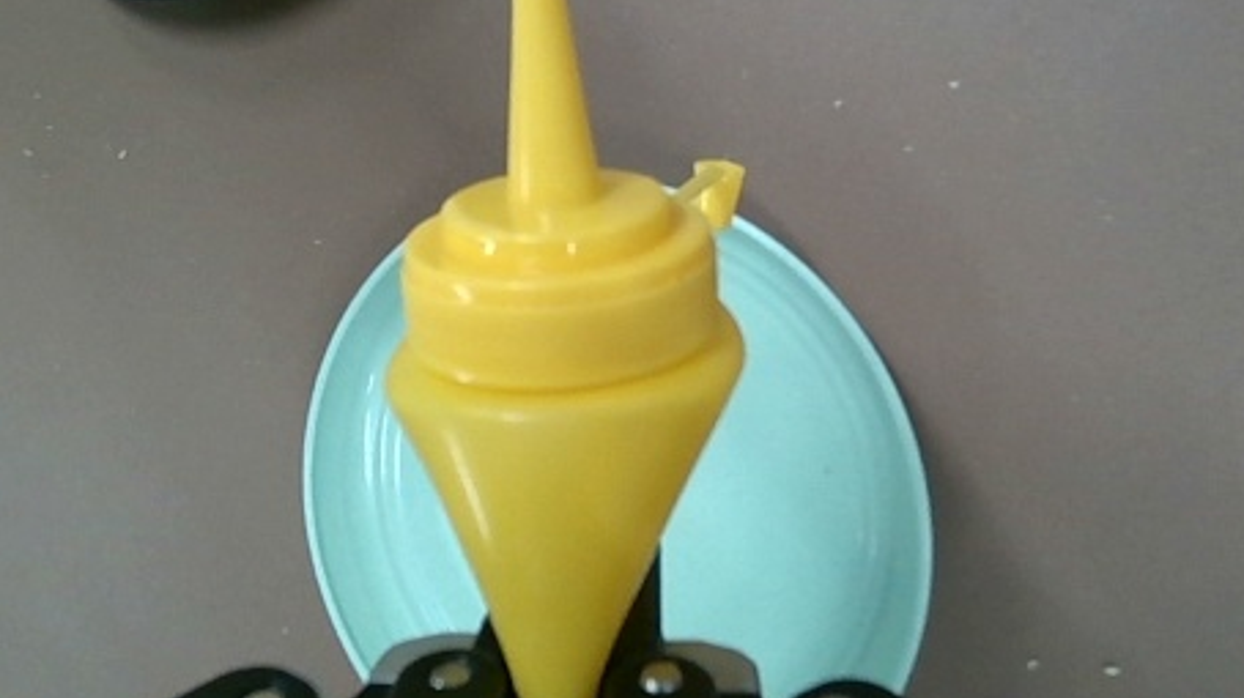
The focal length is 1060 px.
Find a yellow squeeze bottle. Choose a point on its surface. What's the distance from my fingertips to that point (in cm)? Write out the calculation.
Where the fingertips would meet: pixel (592, 601), depth ≈ 16.4 cm
Yellow squeeze bottle: pixel (565, 368), depth ≈ 11.6 cm
Forward = object depth - fingertip depth = 11.6 - 16.4 = -4.8 cm
Right of the fingertips ≈ 0.0 cm
Down from the fingertips ≈ -4.3 cm
Total distance = √(forward² + right² + down²) = √((-4.8)² + 0.0² + (-4.3)²) = 6.4 cm
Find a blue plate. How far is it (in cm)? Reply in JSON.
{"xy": [798, 546], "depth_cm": 30.7}
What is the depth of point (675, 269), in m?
0.121
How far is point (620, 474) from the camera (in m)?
0.118
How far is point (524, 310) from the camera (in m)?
0.115
